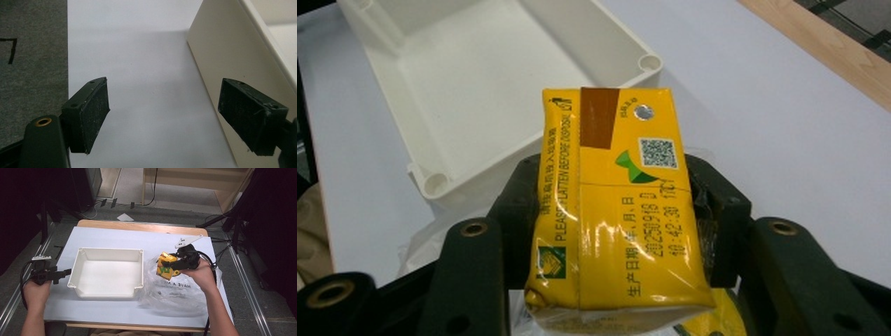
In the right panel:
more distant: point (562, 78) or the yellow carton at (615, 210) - point (562, 78)
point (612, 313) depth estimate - 70 millimeters
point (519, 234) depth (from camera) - 74 millimeters
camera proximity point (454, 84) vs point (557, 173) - point (557, 173)
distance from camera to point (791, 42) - 331 millimeters
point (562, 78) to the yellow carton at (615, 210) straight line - 274 millimeters
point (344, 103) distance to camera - 342 millimeters
